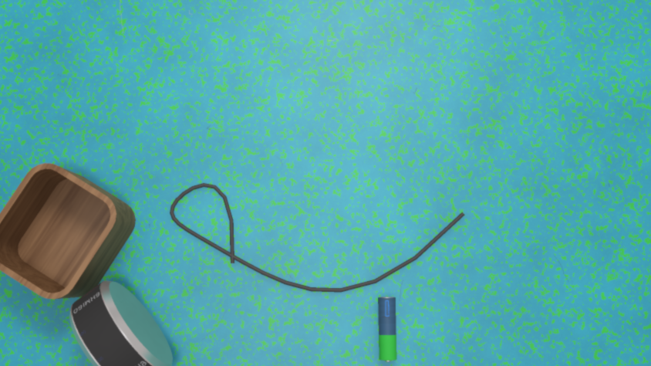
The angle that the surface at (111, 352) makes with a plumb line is 78°.
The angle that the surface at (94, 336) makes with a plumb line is 79°.
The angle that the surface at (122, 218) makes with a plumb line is 0°.
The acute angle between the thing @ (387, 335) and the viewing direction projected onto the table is 4°.
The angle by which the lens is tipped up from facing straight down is 8°.
